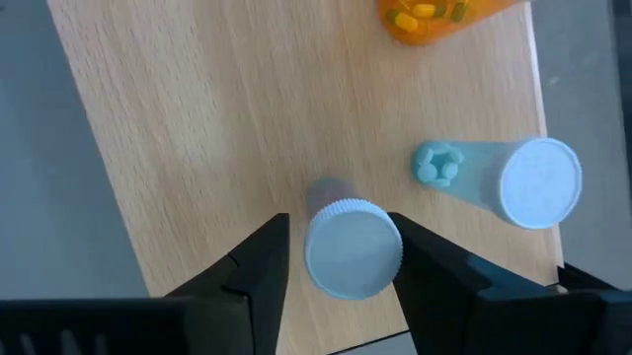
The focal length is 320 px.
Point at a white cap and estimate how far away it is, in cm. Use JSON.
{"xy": [354, 250], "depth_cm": 8.0}
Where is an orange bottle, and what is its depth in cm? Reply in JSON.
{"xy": [420, 20], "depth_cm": 12.6}
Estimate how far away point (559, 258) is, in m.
0.166
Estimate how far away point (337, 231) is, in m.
0.078
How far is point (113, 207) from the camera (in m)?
0.177
